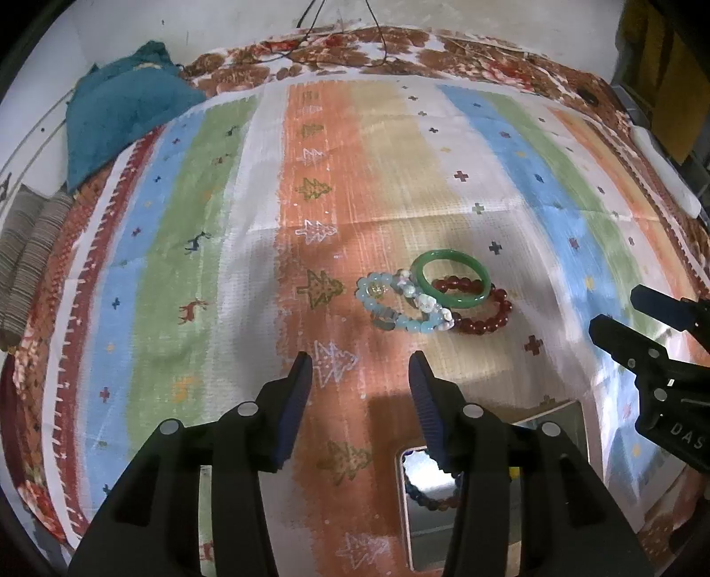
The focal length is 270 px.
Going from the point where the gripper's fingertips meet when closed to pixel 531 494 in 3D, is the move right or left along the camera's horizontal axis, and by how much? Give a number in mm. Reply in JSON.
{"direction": "right", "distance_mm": 44}

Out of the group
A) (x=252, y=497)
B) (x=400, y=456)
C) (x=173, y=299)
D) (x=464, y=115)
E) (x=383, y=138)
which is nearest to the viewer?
(x=252, y=497)

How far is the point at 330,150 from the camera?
1.095 ft

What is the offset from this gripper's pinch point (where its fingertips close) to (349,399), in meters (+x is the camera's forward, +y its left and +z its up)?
(0.071, 0.008, -0.048)

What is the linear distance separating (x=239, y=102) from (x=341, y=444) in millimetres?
598

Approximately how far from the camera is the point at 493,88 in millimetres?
482

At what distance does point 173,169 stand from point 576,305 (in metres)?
0.600

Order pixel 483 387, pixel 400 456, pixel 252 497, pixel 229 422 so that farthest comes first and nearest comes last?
1. pixel 483 387
2. pixel 400 456
3. pixel 229 422
4. pixel 252 497

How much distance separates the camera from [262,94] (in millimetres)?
424

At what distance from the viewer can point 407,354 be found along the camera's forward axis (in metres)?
0.221

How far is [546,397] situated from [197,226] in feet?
1.370

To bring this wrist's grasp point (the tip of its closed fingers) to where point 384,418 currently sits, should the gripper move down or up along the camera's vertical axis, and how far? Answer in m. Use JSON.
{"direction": "down", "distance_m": 0.063}

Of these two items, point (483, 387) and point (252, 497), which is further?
point (483, 387)

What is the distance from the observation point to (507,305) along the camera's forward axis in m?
0.239

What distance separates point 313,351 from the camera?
0.217 metres

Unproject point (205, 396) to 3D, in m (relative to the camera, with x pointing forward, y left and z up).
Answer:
(0.198, 0.134, -0.090)

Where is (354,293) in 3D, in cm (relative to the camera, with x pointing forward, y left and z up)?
(24.3, 0.5, 0.0)

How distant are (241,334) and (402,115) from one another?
0.403m

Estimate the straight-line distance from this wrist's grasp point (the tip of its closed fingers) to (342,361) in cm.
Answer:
8.8

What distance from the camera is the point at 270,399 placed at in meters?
0.085

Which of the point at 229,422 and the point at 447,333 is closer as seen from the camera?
the point at 229,422

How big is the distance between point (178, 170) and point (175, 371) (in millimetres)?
321

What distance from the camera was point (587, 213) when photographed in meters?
0.301

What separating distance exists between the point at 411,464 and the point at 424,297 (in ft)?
0.447

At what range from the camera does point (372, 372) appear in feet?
0.698

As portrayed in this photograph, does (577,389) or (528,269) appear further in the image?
(528,269)

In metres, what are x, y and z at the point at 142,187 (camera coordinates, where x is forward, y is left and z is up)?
(0.326, 0.368, 0.179)
